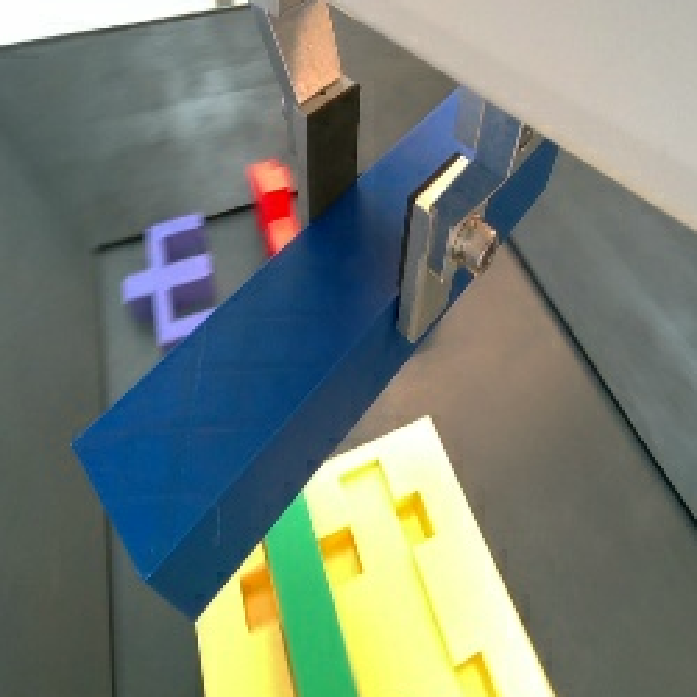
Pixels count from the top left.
the spot at (355, 380) depth value (mm): 148
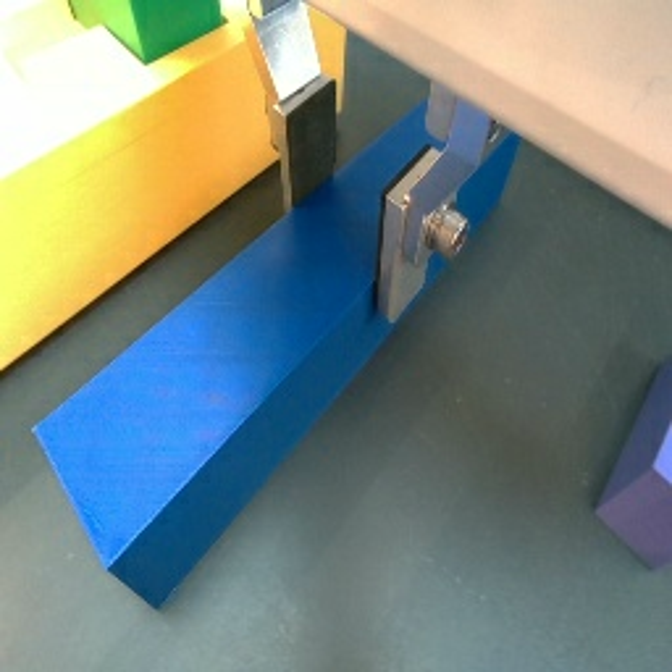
the spot at (295, 311) depth value (mm): 137
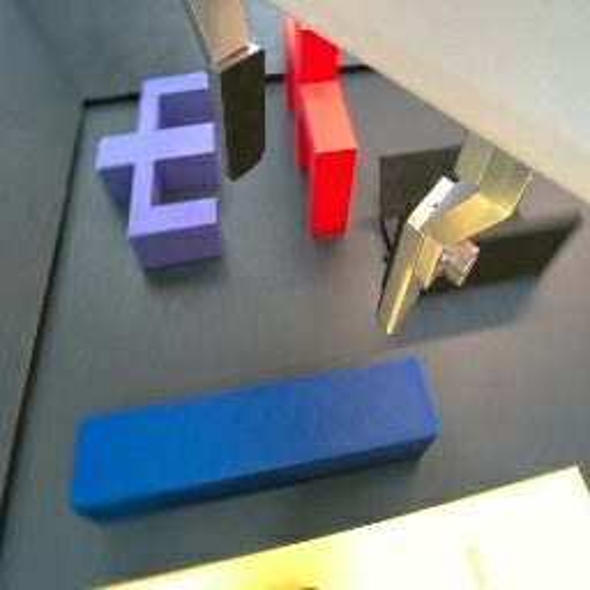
the spot at (197, 358) depth value (mm): 259
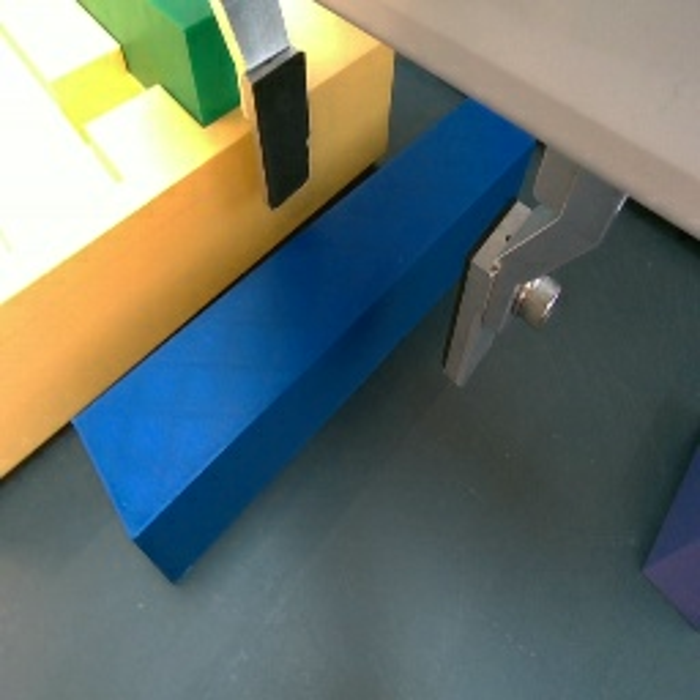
the spot at (597, 203) depth value (mm): 92
